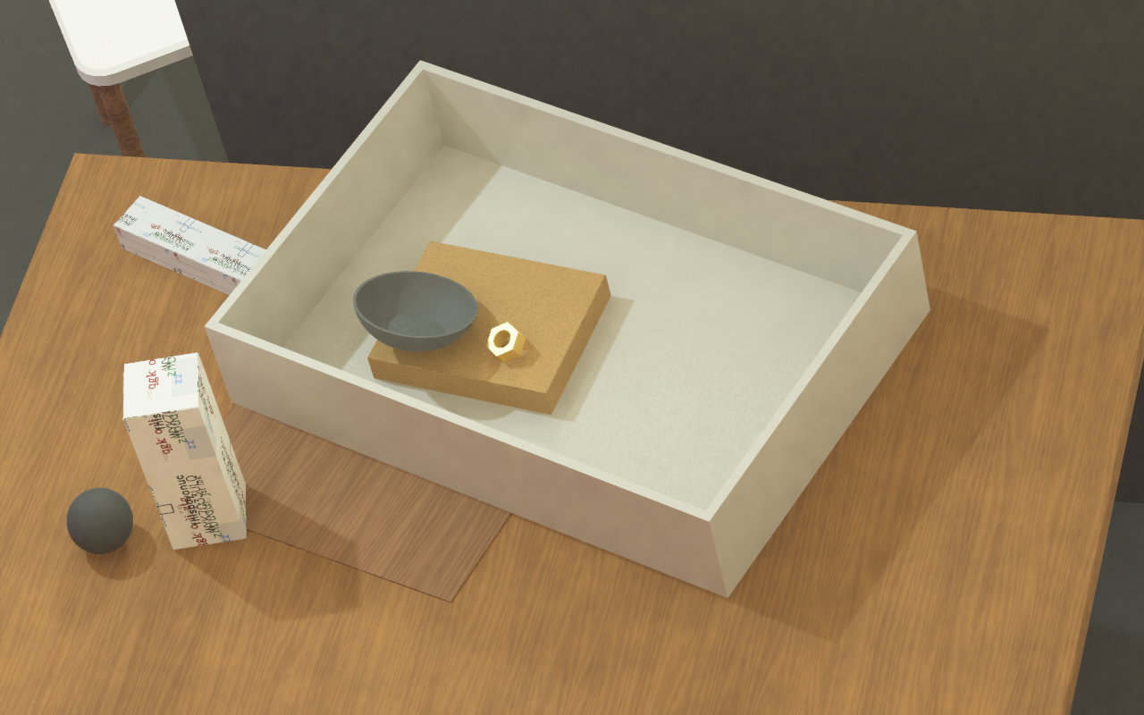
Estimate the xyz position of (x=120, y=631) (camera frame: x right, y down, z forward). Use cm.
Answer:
(-44.7, 27.1, 457.3)

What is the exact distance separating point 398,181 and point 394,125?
2.81 inches

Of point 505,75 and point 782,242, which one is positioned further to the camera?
point 505,75

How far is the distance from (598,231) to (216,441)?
0.507 metres

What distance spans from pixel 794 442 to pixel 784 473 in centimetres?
3.1

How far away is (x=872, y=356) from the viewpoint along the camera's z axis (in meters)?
4.575

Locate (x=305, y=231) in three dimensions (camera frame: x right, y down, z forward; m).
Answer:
(-0.273, -0.129, 4.738)

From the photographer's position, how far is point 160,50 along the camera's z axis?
5.740 metres

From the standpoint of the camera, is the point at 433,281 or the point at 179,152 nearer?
the point at 433,281

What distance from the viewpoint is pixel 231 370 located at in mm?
4690

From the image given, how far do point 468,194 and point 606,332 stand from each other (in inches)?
10.19

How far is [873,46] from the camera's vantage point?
5.080 meters

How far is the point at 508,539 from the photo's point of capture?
4.563m

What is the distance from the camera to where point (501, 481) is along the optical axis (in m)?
4.545

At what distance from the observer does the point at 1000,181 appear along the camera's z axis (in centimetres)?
520.5

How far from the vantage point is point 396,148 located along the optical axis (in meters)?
4.840
